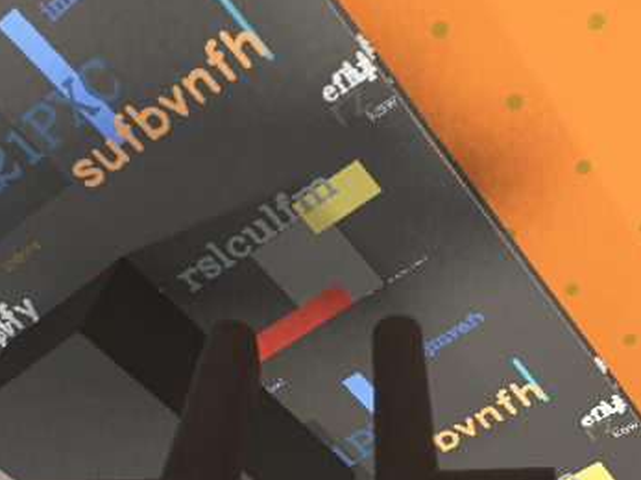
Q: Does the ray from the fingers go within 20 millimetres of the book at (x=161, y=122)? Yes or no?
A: no
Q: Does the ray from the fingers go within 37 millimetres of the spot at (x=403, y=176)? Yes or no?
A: yes
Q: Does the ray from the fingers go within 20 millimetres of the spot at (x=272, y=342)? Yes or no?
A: no
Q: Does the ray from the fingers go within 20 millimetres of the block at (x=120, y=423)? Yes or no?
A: no
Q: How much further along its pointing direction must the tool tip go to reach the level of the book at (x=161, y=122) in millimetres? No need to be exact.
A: 50 millimetres
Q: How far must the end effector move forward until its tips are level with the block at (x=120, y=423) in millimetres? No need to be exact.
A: 22 millimetres
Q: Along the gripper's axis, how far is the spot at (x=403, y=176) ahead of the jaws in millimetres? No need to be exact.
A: 50 millimetres
